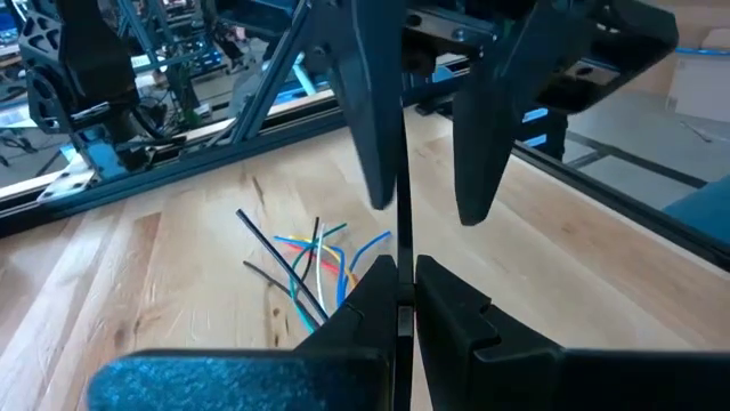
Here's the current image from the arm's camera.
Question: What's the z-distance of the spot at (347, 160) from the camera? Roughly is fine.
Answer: About 39 cm

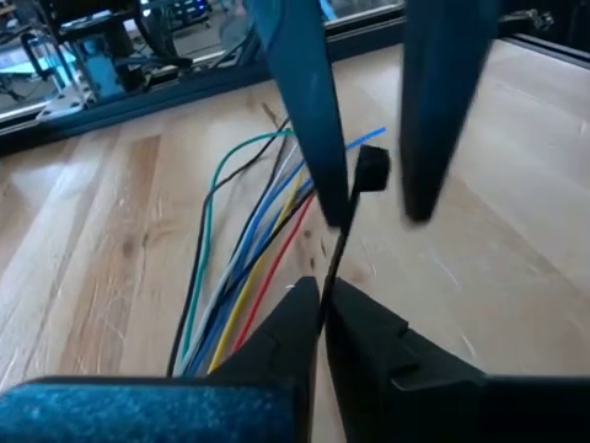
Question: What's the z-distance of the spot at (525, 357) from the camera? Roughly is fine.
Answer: About 13 cm

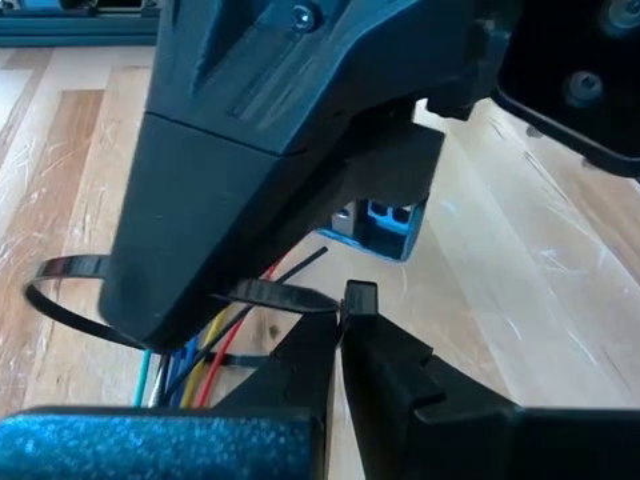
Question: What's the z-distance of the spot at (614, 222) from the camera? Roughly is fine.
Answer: About 24 cm

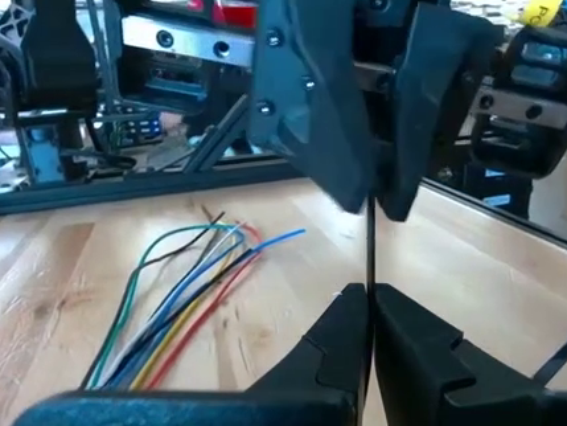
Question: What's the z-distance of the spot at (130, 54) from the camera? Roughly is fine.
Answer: About 17 cm

